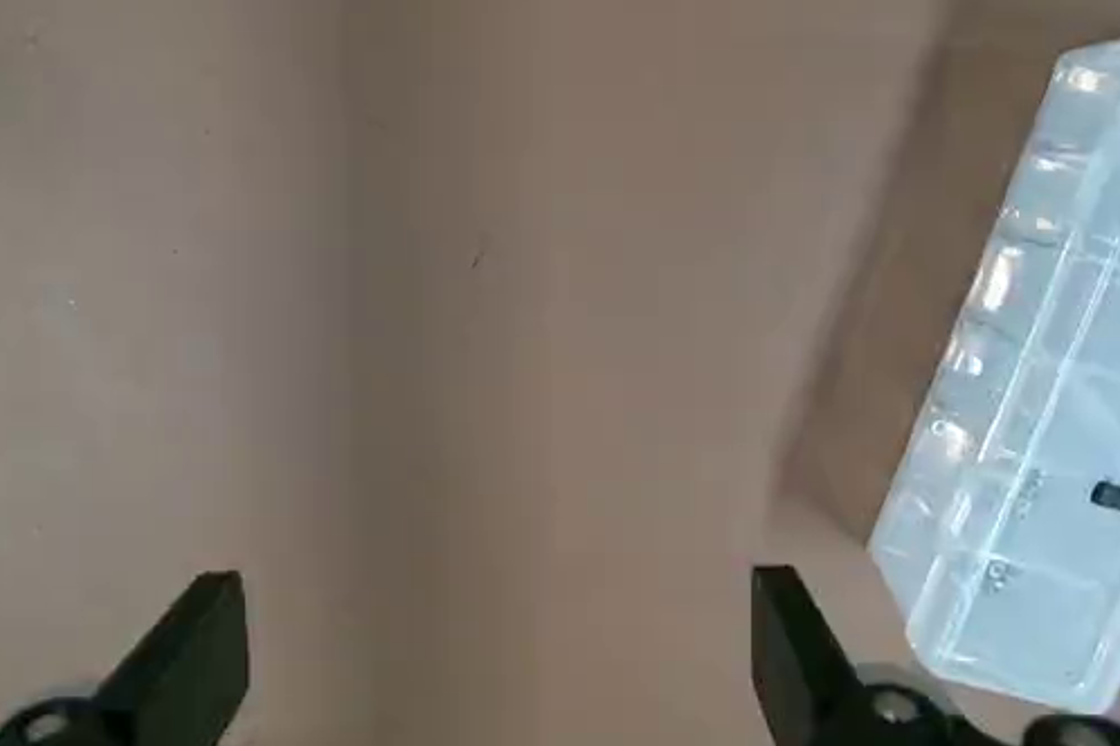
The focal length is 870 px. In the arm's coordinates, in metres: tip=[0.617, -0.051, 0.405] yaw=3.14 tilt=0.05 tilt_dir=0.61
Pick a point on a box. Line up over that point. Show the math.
Box: at (1082, 479)
Spot straight below the gripper: (569, 263)
Offset right in the picture ≈ 0.278 m
Offset up in the picture ≈ -0.106 m
Picture right, in the arm's axes = (cos(yaw), sin(yaw)) = (cos(3.14), sin(3.14)) = (-1.000, 0.002)
Picture up, in the arm's axes = (-sin(yaw), cos(yaw)) = (-0.002, -1.000)
Move = offset right · picture right + offset up · picture up = 0.278 · (-1.000, 0.002) + (-0.106) · (-0.002, -1.000) = (-0.278, 0.107) m
Target = tip + move = (0.617, -0.051) + (-0.278, 0.107) = (0.339, 0.056) m
Distance to move = √((-0.278)² + 0.107²) = 0.298 m
Lined up already (within 0.02 m)? 0.298 ≥ 0.02, so no
